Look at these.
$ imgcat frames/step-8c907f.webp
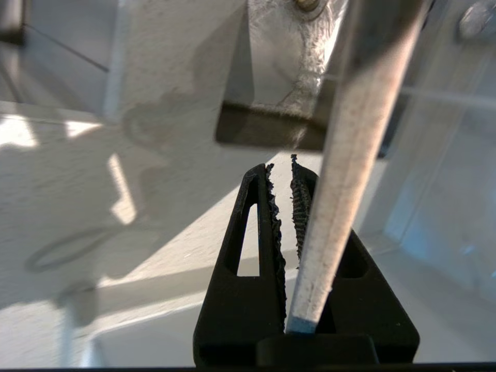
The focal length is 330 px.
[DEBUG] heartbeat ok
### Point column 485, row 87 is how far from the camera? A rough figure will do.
approximately 23 inches

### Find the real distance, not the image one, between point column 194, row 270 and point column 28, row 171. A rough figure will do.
approximately 9 inches

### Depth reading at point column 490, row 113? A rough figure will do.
approximately 23 inches

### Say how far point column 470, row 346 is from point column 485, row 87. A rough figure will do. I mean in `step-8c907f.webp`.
approximately 17 inches

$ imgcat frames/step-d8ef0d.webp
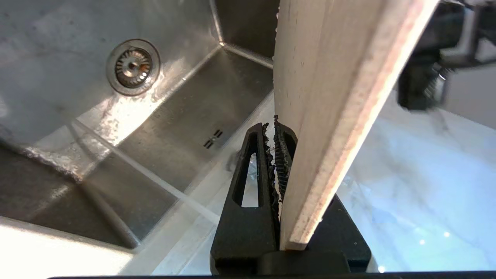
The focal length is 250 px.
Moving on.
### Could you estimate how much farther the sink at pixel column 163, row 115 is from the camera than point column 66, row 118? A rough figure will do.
approximately 5 inches

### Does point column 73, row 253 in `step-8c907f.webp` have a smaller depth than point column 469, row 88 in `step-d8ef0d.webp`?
yes

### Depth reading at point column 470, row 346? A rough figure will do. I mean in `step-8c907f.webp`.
approximately 18 inches

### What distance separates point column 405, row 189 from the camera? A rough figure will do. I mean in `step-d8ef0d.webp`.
approximately 21 inches

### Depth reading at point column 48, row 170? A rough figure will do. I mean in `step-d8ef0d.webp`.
approximately 17 inches

